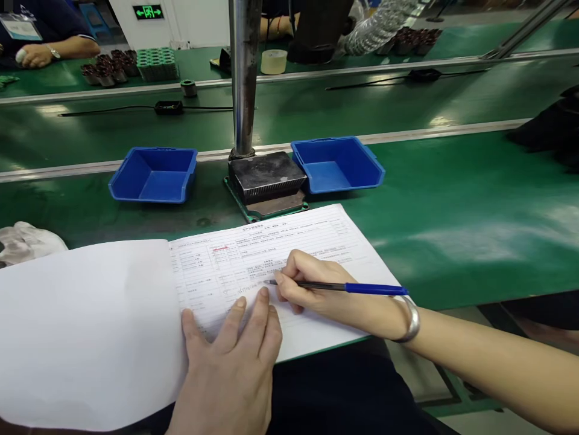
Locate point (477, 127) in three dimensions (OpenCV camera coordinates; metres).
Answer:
(0.420, -0.283, 0.578)

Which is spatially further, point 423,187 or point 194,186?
point 423,187

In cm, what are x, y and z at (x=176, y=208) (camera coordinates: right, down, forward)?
(-19.7, -2.3, 29.2)

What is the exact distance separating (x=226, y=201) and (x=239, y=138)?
141 mm

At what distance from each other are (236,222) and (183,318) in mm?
183

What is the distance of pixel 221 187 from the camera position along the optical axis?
33.4 centimetres

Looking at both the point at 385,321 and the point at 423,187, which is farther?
the point at 423,187

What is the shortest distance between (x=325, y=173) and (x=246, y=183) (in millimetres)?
201

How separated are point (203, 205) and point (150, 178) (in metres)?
0.141

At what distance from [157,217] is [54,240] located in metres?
0.158

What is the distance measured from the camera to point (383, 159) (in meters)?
0.445

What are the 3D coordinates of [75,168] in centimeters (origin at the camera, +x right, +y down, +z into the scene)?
(-43.7, -13.7, 27.8)

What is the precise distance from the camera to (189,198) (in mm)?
307

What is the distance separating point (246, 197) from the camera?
26.1 cm

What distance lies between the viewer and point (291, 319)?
0.799 feet

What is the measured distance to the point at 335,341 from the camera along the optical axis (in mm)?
245

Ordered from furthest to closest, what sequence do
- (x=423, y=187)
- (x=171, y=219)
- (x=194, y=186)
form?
(x=423, y=187)
(x=194, y=186)
(x=171, y=219)

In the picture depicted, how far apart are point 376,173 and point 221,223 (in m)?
0.270

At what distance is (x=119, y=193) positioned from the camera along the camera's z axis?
0.235 m

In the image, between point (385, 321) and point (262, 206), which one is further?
point (262, 206)

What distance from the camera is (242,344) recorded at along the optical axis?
0.600ft

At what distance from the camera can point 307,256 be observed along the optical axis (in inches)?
8.62

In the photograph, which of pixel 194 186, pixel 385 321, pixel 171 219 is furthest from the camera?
pixel 194 186
